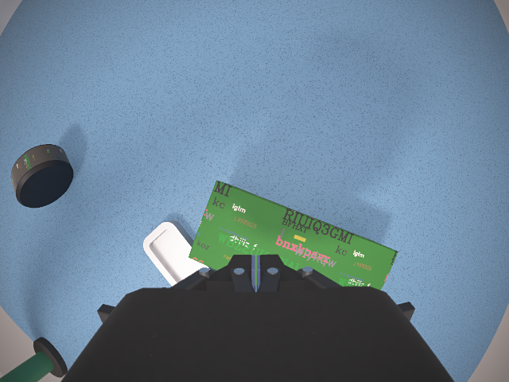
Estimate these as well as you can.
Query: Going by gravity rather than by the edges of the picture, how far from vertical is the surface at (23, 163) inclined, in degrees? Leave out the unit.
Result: 66
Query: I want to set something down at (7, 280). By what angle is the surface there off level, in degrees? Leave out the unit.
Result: 0
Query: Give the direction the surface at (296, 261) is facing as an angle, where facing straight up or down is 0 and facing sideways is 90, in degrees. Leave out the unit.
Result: 0
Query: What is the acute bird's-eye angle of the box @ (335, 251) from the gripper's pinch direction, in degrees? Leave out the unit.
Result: 22
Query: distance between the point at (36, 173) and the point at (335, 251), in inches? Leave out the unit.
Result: 12
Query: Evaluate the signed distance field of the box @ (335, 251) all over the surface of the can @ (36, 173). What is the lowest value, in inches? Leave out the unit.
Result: 7
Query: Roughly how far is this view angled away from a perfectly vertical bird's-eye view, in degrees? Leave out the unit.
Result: 3
